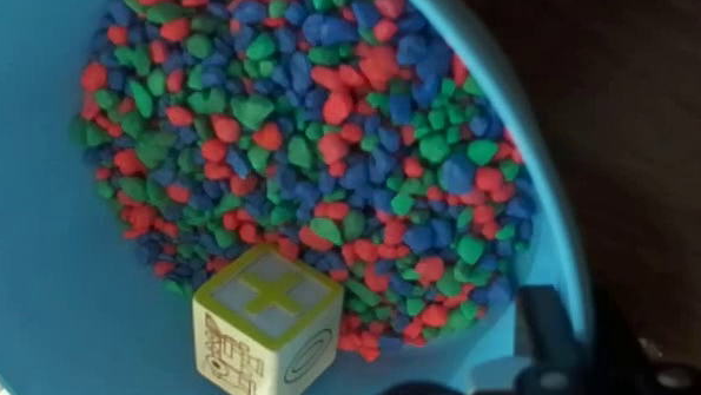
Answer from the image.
[request] The toy block at <266, 331> is how far from the camera?
[reply] 233 mm
[request] i need the depth for the surface at <130, 318>
[reply] 263 mm
[request] Does the surface at <150, 382> appear deeper in the image than the surface at <350, 54>? Return a boolean.
[reply] true
